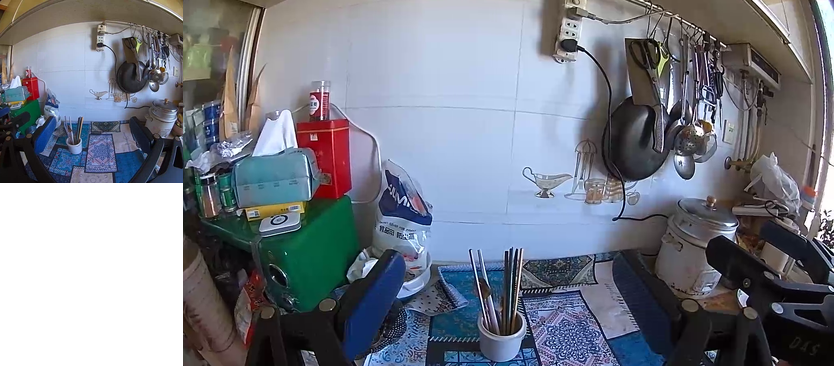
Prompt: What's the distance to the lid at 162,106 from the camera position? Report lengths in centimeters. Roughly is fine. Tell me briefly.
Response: The lid at 162,106 sits about 43 cm away.

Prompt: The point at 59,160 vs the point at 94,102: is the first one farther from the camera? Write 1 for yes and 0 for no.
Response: 0

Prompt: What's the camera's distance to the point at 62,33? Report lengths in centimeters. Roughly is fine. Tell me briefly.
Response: About 54 cm from the camera.

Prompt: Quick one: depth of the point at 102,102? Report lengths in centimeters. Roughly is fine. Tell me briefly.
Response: It's roughly 65 cm from the lens.

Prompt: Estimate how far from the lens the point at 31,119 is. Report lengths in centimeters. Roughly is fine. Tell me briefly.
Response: The camera is 53 cm from the point at 31,119.

